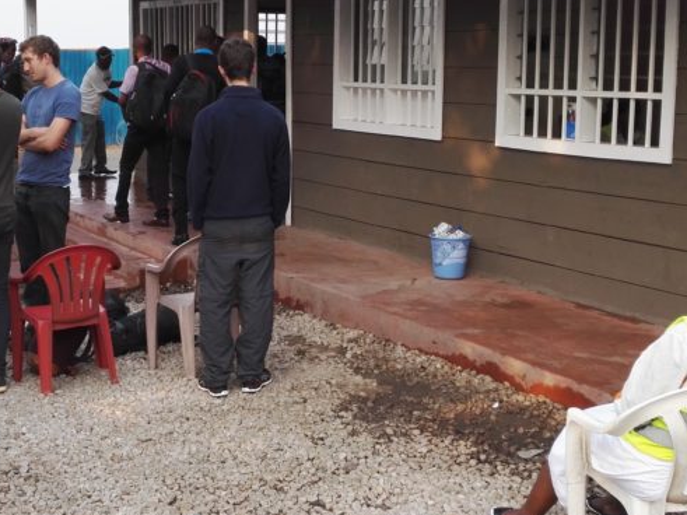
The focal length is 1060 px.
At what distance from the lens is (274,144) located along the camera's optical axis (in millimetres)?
5301

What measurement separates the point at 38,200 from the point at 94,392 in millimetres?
1179

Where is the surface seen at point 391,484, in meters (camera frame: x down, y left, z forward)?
(0.92, -0.19, 4.38)

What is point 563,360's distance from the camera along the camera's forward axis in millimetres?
5455

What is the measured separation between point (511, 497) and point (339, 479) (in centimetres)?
69

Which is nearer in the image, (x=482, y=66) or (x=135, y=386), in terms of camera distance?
(x=135, y=386)

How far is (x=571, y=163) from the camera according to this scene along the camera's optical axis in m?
6.65

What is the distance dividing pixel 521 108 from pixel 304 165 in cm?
258

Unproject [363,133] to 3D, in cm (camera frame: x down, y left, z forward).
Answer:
(-98, -15, 839)

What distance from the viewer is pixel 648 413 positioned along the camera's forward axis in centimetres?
309

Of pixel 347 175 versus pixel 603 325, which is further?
pixel 347 175

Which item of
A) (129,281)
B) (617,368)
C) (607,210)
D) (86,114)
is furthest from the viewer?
(86,114)

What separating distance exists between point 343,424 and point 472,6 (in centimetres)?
343

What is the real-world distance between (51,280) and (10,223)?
0.36 metres

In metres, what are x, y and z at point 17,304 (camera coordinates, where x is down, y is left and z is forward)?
(0.26, 1.76, 5.59)

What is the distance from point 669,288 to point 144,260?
384cm

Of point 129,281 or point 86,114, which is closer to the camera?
point 129,281

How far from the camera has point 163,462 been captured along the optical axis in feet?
15.0

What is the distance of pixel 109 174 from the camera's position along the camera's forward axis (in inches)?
481

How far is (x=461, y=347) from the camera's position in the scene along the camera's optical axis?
5.78m

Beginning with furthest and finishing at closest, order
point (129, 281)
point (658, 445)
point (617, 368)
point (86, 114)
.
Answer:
1. point (86, 114)
2. point (129, 281)
3. point (617, 368)
4. point (658, 445)

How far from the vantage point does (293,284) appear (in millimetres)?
7256

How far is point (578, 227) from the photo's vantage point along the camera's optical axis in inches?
261
